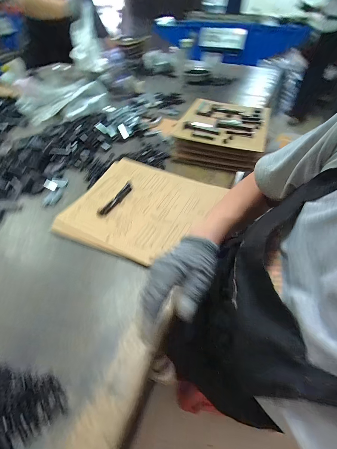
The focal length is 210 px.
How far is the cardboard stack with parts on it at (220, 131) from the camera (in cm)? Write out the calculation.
Edges: (173, 129), (266, 142)
Actual size ≈ 35.6 cm
Size in the image = sqrt((266 - 173)^2 + (142 - 129)^2) = 94 px
Distance = focal length * actual size / size in the image = 210 * 35.6 / 94 = 79.5 cm
